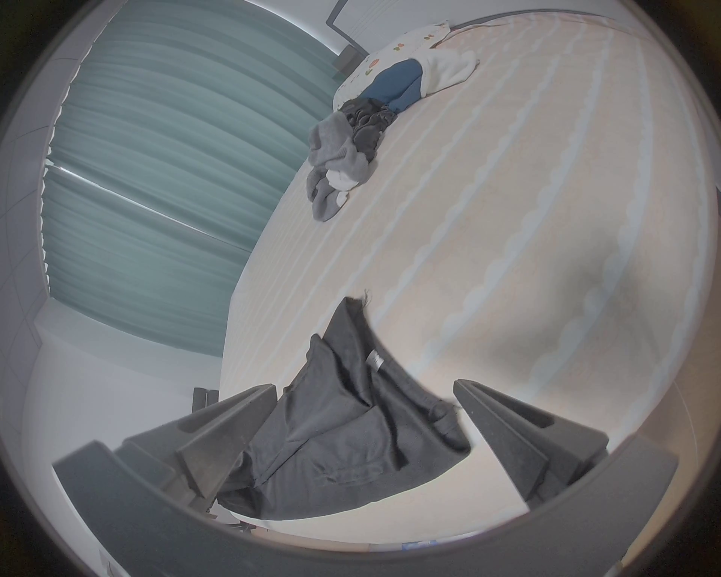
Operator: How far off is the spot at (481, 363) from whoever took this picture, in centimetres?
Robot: 12.7cm.
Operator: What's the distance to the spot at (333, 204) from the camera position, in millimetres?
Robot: 391mm.
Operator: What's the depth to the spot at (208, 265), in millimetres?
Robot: 1456mm.
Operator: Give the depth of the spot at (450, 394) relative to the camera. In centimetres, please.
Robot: 13.5cm.
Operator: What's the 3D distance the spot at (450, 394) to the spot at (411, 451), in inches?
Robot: 2.3in.
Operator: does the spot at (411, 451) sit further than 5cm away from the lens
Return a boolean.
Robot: True
